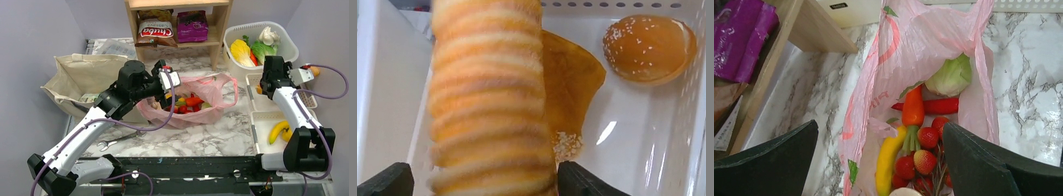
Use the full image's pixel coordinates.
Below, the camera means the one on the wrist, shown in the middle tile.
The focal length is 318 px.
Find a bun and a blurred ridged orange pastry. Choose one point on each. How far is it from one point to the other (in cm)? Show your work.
Bun: at (650, 47), depth ≈ 23.2 cm
Blurred ridged orange pastry: at (492, 136), depth ≈ 11.9 cm
Offset in the image plane ≈ 13.0 cm
Depth offset = 23.2 − 11.9 = 11.3 cm
Distance = √(offset in the image plane² + depth offset²) = √(13.0² + 11.3²) = 17.2 cm
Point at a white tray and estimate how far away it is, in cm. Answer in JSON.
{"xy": [625, 127], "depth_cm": 28.2}
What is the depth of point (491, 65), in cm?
12.5
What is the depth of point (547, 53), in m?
0.21
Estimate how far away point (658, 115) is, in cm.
27.3
